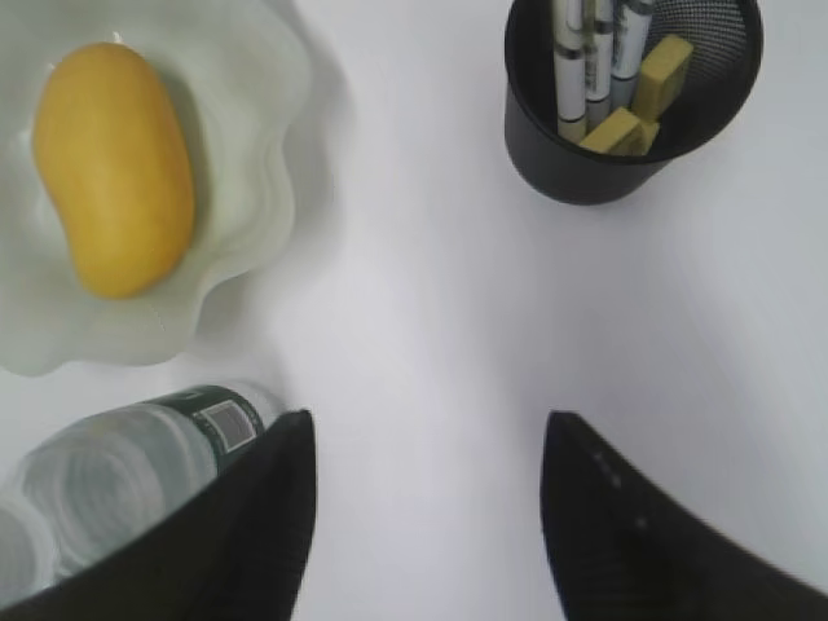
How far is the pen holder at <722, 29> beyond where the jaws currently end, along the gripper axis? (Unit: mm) 139
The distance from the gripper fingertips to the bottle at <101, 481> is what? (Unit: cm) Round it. 13
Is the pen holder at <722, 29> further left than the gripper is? nope
